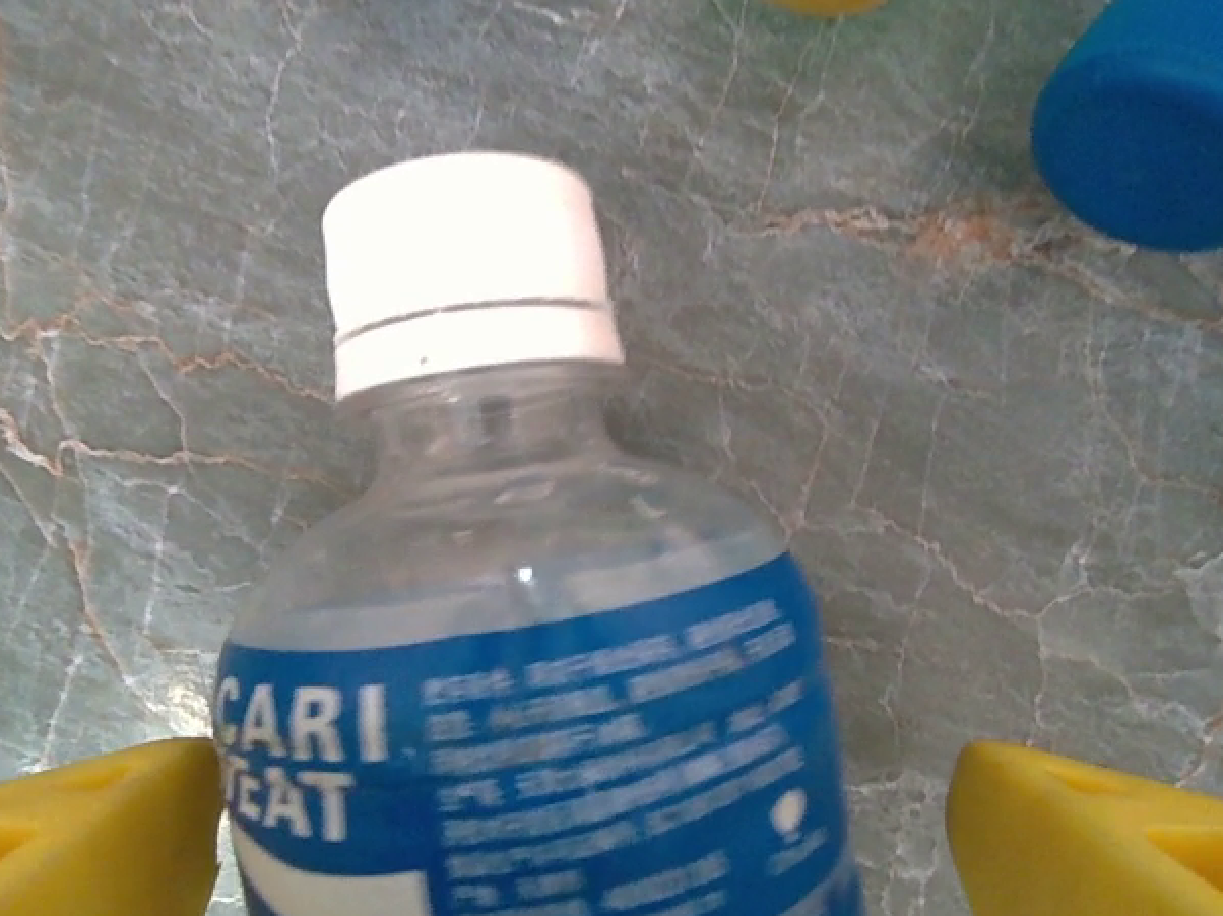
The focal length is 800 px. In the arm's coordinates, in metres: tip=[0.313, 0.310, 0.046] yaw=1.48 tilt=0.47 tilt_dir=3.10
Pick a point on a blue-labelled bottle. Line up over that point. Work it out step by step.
Blue-labelled bottle: at (527, 722)
Going straight down, the gripper lands at: (590, 779)
Error right in the picture ≈ -0.005 m
Error up in the picture ≈ 0.017 m
Picture right, in the arm's axes = (cos(yaw), sin(yaw)) = (cos(1.48), sin(1.48)) = (0.091, 0.996)
Picture up, in the arm's axes = (-sin(yaw), cos(yaw)) = (-0.996, 0.091)
Move = error right * picture right + error up * picture up = -0.005 * (0.091, 0.996) + 0.017 * (-0.996, 0.091) = (-0.017, -0.003) m
Goal = tip + move = (0.313, 0.310) + (-0.017, -0.003) = (0.296, 0.307) m
Distance to move = sqrt((-0.017)^2 + (-0.003)^2) = 0.017 m
Lined up to begin with (within 0.02 m)? 0.017 < 0.02, so yes
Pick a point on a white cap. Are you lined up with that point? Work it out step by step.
White cap: at (464, 254)
Going straight down, the gripper lands at: (590, 779)
Error right in the picture ≈ -0.012 m
Error up in the picture ≈ 0.057 m
Picture right, in the arm's axes = (cos(yaw), sin(yaw)) = (cos(1.48), sin(1.48)) = (0.091, 0.996)
Picture up, in the arm's axes = (-sin(yaw), cos(yaw)) = (-0.996, 0.091)
Move = error right * picture right + error up * picture up = -0.012 * (0.091, 0.996) + 0.057 * (-0.996, 0.091) = (-0.058, -0.007) m
Goal = tip + move = (0.313, 0.310) + (-0.058, -0.007) = (0.255, 0.303) m
Distance to move = sqrt((-0.058)^2 + (-0.007)^2) = 0.058 m
Lined up (within 0.02 m)? 0.058 >= 0.02, so no
